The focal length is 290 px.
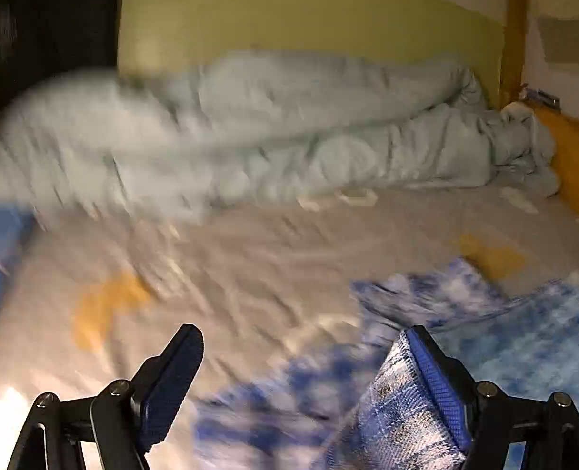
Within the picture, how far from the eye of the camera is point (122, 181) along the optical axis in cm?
48.3

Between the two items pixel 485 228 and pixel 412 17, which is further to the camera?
pixel 412 17

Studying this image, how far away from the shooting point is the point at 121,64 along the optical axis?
2.105 feet

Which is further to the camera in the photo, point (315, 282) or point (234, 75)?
point (234, 75)

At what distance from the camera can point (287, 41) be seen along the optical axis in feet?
2.378

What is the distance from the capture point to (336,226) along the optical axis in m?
0.470

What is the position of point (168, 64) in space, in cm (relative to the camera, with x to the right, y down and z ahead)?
(-35.1, -48.9, 68.4)

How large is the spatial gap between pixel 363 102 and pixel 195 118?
1.051 ft

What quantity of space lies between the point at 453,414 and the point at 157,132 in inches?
20.55

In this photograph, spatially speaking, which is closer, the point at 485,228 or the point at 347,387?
the point at 347,387

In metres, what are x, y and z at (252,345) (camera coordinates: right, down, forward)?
(-0.040, 0.116, 0.291)

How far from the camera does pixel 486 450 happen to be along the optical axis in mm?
41

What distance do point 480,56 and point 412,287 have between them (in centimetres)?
113.7

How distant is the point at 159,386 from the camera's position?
0.071 meters

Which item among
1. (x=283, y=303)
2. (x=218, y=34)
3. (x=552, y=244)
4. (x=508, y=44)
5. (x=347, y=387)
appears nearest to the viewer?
(x=347, y=387)

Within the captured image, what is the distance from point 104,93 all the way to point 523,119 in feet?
3.617

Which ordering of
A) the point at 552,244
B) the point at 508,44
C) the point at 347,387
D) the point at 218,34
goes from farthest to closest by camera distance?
the point at 508,44
the point at 218,34
the point at 552,244
the point at 347,387

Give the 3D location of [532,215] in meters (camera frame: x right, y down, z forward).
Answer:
(0.554, -0.053, 0.501)

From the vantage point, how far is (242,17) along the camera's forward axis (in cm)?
65.7

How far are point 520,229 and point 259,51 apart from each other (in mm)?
631

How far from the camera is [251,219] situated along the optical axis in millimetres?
488

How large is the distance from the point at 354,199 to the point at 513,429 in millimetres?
499

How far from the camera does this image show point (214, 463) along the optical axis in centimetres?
17.6
